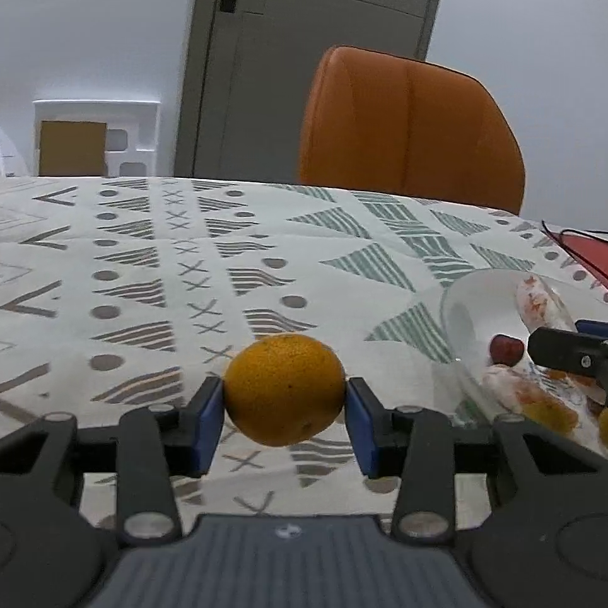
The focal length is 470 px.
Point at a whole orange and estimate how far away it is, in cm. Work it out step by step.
Position in the image: (286, 380)
Opposite edges: (279, 334), (289, 444)
Apparent span = √((289 − 279)² + (444 − 334)²) = 110 px
Actual span ≈ 3.5 cm
Depth = focal length × actual span / apparent span = 470 × 3.5 / 110 = 15.0 cm
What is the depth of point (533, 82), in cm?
111.1
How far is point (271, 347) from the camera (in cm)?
14.7
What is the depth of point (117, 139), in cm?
153.0
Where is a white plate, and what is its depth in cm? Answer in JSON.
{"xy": [479, 303], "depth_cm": 31.7}
